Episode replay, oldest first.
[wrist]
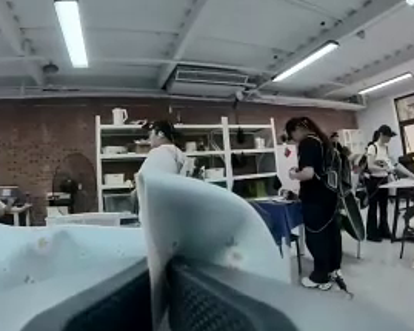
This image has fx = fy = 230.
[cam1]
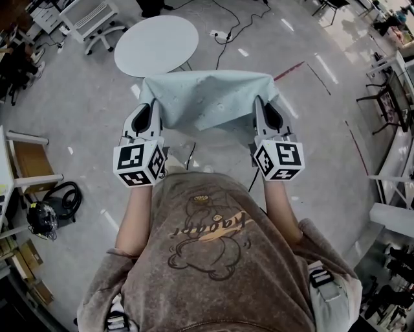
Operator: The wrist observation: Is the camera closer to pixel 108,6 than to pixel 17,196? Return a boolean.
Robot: True
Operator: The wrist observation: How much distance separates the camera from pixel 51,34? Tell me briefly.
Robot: I'd say 2.20 metres.
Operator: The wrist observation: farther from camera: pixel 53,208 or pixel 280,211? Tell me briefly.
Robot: Farther: pixel 53,208
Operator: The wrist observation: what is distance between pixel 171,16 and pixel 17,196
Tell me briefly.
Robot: 3.28 metres or so.
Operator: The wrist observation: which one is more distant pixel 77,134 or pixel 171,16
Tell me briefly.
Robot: Pixel 77,134 is farther.
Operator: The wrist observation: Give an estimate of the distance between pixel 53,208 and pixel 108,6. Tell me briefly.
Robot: It's about 2.72 metres.
